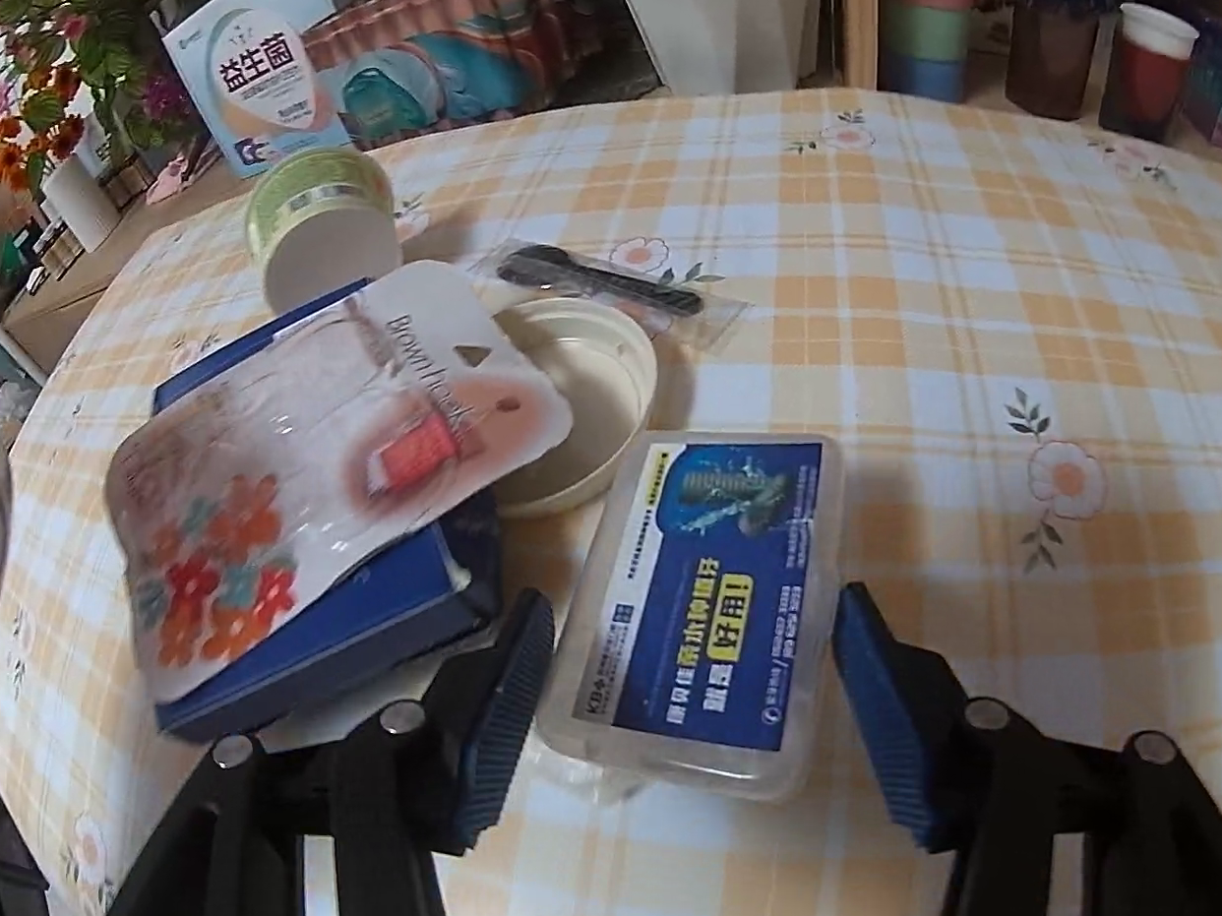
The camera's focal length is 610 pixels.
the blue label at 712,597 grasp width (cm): 3.7
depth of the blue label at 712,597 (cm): 11.2
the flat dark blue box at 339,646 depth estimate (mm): 129
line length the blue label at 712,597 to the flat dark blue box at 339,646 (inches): 3.8
